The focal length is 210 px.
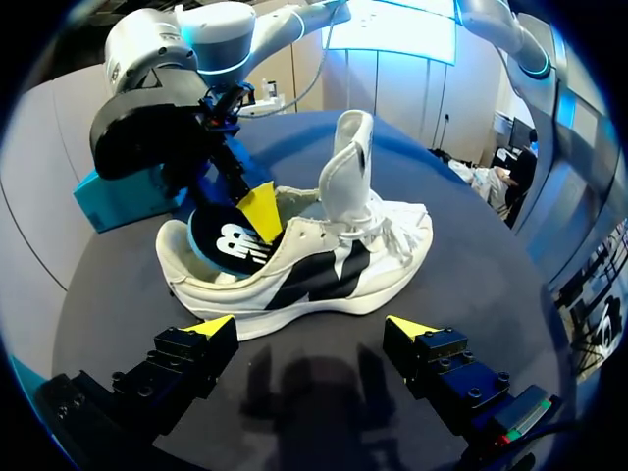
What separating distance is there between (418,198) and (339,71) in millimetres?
1927

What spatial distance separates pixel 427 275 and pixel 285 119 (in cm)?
79.9

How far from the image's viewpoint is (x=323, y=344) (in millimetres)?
181

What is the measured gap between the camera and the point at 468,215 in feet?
1.003

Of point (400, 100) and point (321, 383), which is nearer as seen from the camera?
point (321, 383)

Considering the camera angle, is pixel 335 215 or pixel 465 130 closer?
pixel 335 215

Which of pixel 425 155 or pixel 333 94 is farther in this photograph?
pixel 333 94

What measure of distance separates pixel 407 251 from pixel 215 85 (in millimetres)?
230

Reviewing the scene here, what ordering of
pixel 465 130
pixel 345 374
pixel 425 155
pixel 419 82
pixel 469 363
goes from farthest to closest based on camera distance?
pixel 465 130, pixel 419 82, pixel 425 155, pixel 345 374, pixel 469 363

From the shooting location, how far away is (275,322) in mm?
179

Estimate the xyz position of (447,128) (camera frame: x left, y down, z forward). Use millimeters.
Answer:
(-1605, -1329, 1797)

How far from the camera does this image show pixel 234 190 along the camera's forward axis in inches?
5.29

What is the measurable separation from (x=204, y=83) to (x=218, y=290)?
17.2cm

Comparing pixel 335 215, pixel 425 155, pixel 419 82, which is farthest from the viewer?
pixel 419 82

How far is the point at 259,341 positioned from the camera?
0.603 feet

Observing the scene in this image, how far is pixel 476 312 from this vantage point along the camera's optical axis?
184 millimetres

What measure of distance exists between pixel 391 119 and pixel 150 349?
2.426 metres

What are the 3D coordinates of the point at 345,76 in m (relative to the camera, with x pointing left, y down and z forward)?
(-0.326, -1.584, 1.519)

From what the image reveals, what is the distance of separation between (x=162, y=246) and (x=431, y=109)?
8.399 ft

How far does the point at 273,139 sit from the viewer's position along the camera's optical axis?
561mm

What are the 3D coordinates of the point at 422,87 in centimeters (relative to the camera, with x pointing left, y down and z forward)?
(-115.9, -160.4, 150.6)

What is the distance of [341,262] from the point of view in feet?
0.531

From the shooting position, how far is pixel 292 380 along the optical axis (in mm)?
157
